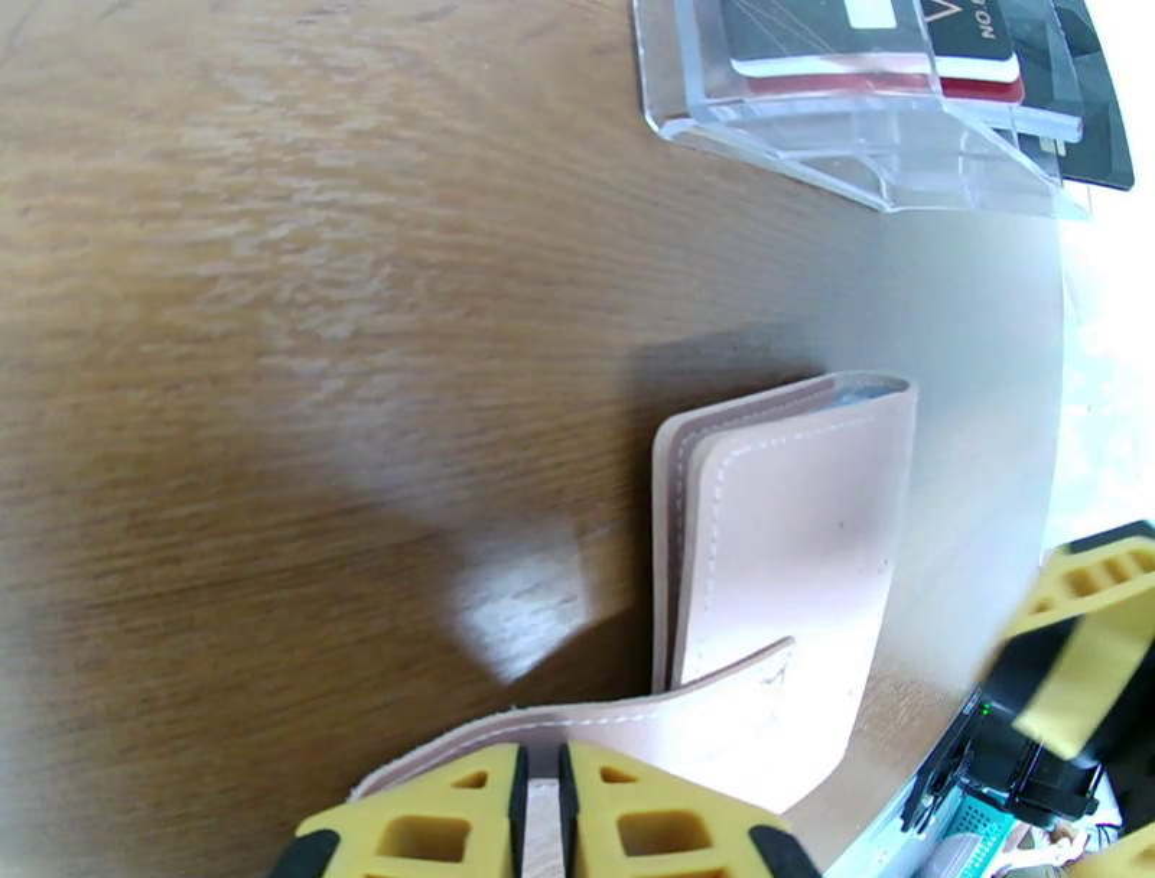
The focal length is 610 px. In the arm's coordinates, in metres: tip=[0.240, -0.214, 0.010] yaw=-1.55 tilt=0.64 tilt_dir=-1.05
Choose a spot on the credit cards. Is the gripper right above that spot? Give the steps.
Credit cards: pixel (865, 57)
Going straight down, the gripper lands at: (546, 738)
Gap right in the image ≈ 0.035 m
Gap up in the image ≈ 0.111 m
Image right, in the arm's axes = (cos(yaw), sin(yaw)) = (cos(-1.55), sin(-1.55)) = (0.021, -1.000)
Image up, in the arm's axes = (-sin(yaw), cos(yaw)) = (1.000, 0.021)
Move = gap right × image right + gap up × image up = 0.035 × (0.021, -1.000) + 0.111 × (1.000, 0.021) = (0.112, -0.033) m
Goal = tip + move = (0.240, -0.214) + (0.112, -0.033) = (0.352, -0.247) m
Distance to move = √(0.112² + (-0.033)²) = 0.117 m
Lined up (within 0.02 m)? 0.117 ≥ 0.02, so no
